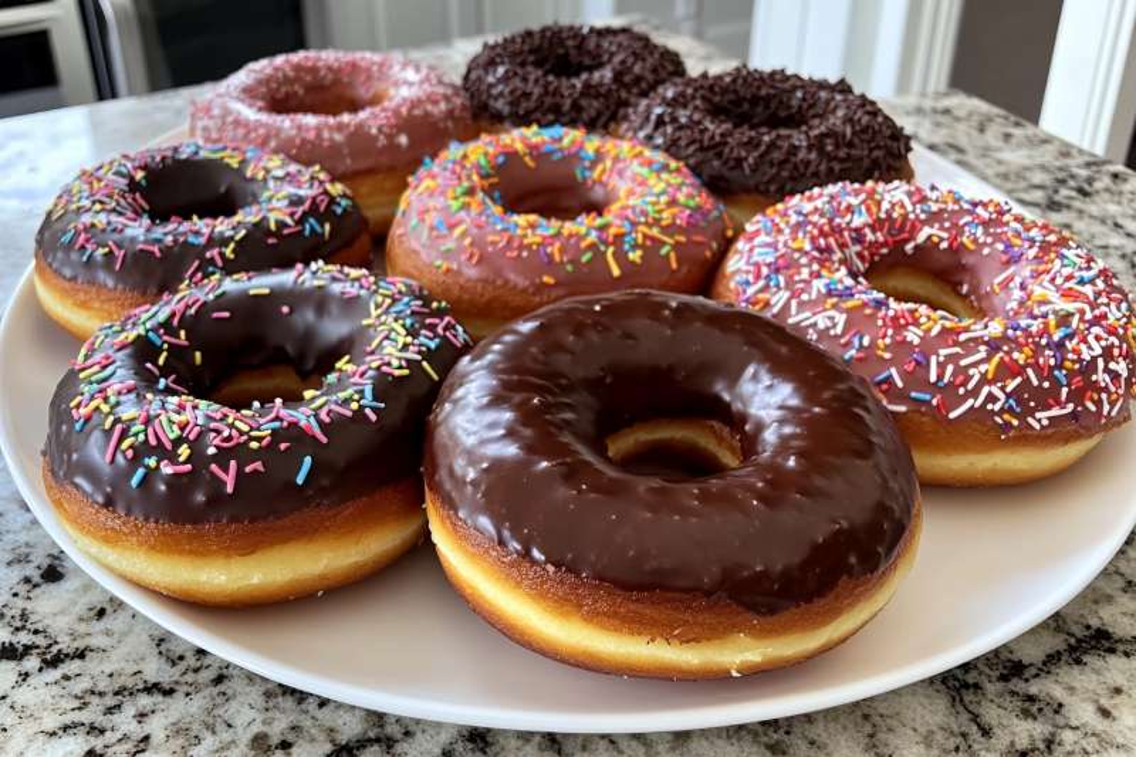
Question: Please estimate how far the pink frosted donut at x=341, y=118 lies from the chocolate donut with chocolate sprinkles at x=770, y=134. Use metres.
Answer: About 0.128 metres.

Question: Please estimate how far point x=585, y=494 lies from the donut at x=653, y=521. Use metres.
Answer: About 0.015 metres.

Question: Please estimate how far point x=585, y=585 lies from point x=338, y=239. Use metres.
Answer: About 0.153 metres.

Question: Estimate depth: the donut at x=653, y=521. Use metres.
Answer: 0.334 metres.

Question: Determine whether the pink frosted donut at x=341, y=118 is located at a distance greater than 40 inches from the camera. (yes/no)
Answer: No.

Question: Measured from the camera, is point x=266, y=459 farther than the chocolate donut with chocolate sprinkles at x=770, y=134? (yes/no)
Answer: No.

